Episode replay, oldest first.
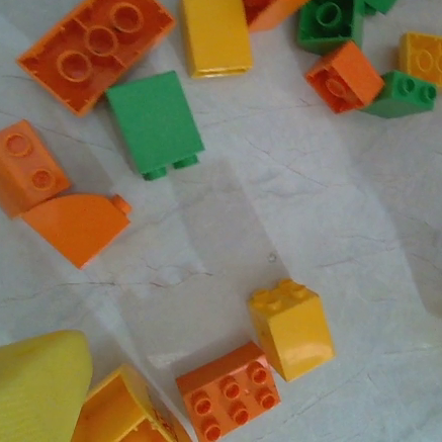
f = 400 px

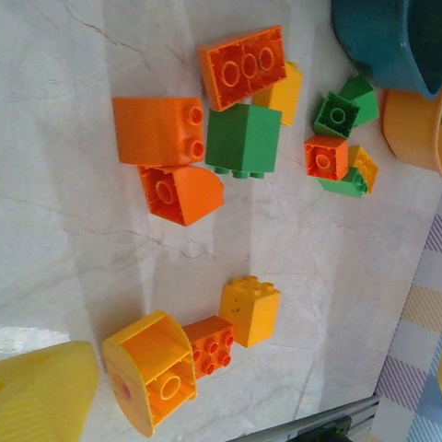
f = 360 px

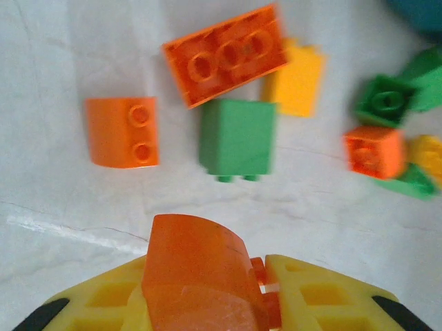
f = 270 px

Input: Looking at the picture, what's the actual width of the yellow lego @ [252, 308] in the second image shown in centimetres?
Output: 4.3
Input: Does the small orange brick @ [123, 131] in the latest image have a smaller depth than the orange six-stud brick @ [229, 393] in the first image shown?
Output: Yes.
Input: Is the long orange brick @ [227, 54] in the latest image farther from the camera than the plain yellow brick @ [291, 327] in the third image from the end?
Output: No.
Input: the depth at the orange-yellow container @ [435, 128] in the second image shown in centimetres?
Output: 37.4
